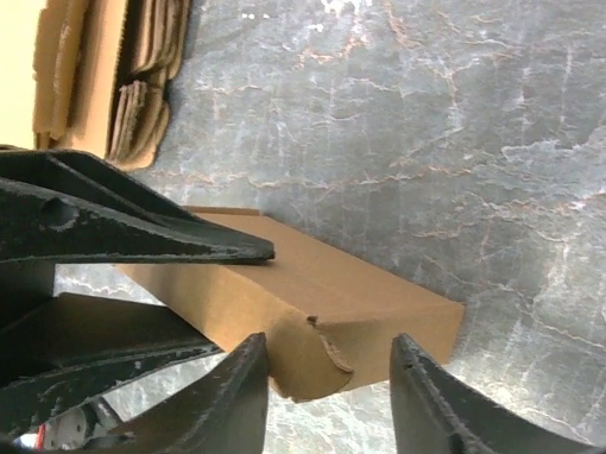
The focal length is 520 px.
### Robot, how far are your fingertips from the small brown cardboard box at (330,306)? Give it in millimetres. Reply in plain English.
The small brown cardboard box at (330,306) sits 13 mm from the gripper's fingertips.

